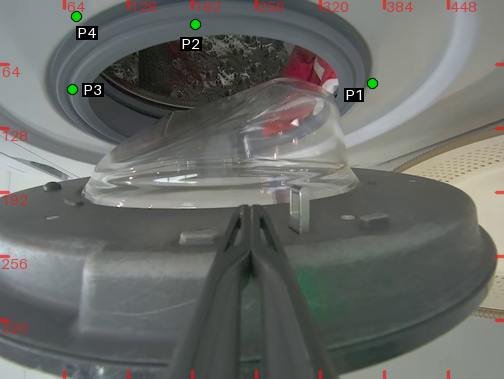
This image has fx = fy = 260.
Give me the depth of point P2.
Looking through the camera, point P2 is about 16.7 centimetres away.
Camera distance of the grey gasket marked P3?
The depth of the grey gasket marked P3 is 22.6 centimetres.
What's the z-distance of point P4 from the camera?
The range from the camera to point P4 is 15.3 centimetres.
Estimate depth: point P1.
Seen from the camera, point P1 lies at a depth of 23.0 centimetres.
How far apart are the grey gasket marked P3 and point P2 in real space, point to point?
Measured in 3D, the distance from the grey gasket marked P3 to point P2 is 13.7 centimetres.
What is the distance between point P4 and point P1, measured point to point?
The estimated distance from point P1 to point P4 is 22.1 centimetres.
